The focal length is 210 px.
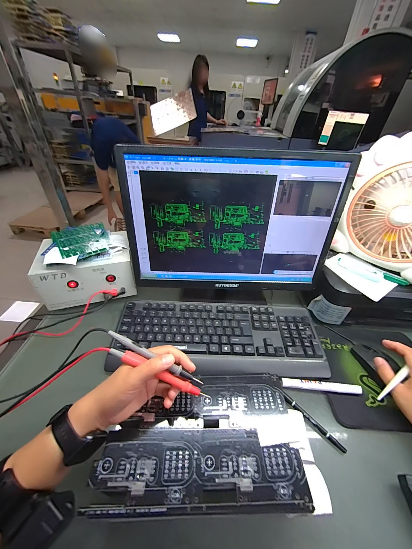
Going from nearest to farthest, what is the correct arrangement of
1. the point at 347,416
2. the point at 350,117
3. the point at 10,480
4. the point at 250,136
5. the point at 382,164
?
the point at 10,480, the point at 347,416, the point at 382,164, the point at 350,117, the point at 250,136

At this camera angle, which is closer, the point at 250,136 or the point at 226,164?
the point at 226,164

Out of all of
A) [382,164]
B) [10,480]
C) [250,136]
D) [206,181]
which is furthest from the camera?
[250,136]

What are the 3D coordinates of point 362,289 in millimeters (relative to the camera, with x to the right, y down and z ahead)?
(329, 31, 442)

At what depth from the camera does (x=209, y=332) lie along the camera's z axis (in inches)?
17.72

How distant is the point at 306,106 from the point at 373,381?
2.720 m

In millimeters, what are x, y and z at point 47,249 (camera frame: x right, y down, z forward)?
(-351, -55, 466)

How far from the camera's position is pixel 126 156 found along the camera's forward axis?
1.233ft

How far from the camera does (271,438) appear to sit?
277mm

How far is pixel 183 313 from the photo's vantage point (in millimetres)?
479

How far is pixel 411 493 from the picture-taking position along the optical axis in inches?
10.81

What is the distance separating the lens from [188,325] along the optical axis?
1.505 ft

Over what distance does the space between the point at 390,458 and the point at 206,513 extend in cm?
30.0

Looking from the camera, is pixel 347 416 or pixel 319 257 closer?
pixel 347 416

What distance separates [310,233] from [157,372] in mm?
406

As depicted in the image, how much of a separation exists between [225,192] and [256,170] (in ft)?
1.723

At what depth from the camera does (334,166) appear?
387 mm

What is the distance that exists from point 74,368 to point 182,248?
32.5 centimetres

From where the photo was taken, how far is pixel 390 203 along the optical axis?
0.452 meters

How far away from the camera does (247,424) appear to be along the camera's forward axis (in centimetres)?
29.0

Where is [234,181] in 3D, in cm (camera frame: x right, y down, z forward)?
(11.7, -38.6, 87.2)

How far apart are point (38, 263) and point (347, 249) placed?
0.721 metres
